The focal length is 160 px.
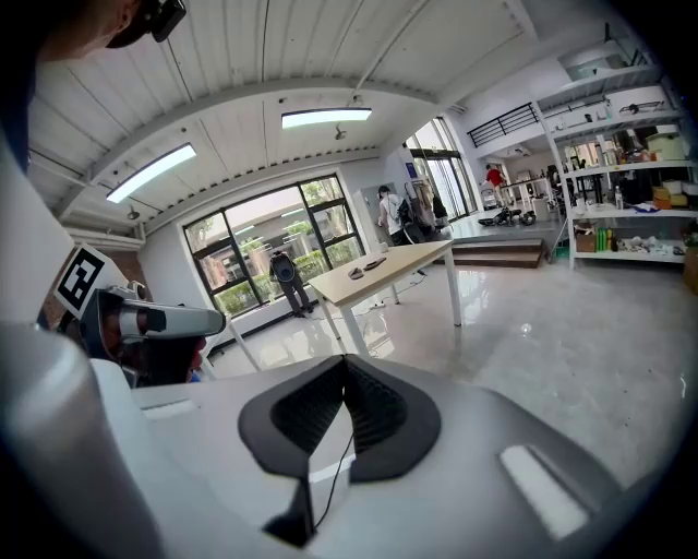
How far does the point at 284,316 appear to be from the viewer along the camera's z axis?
2853mm

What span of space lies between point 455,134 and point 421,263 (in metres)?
6.745

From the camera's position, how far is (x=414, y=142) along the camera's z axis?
397.9 cm

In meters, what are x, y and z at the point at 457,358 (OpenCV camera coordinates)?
(0.733, 0.571, 0.910)

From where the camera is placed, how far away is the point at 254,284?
9.566 feet

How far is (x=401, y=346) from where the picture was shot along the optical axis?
1.256 m

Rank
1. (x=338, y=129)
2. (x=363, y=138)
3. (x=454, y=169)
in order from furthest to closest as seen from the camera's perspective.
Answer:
(x=454, y=169)
(x=363, y=138)
(x=338, y=129)

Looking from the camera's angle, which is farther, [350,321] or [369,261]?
[369,261]

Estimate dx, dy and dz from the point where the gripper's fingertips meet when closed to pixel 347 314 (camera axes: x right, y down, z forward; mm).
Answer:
(4, 157, 710)

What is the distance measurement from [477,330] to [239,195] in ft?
12.429

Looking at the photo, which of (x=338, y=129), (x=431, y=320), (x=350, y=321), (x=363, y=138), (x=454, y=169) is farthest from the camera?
(x=454, y=169)

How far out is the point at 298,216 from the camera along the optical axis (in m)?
3.176

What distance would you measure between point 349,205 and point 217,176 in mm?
2564

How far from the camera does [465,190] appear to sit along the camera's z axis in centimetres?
464.4

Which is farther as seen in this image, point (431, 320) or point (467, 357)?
point (431, 320)

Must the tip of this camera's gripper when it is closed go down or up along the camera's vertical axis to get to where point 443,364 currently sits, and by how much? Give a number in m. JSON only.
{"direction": "down", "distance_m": 0.552}

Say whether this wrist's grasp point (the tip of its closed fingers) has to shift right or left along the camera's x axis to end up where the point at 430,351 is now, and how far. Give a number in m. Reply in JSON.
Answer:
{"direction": "right", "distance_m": 0.620}

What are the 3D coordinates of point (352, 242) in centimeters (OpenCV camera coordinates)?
(10.9, -69.2, 367.8)

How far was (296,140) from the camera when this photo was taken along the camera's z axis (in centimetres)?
209.5

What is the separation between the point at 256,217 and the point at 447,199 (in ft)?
17.193

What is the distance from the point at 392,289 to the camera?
77.85 inches

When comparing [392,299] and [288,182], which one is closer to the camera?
[392,299]

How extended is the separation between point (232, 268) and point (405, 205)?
3285 mm

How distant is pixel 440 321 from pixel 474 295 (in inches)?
21.16

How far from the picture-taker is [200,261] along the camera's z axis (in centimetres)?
250.5

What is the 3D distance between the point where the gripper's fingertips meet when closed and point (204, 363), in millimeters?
1130

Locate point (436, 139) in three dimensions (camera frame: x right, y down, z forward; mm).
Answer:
(2992, -4524, 4223)
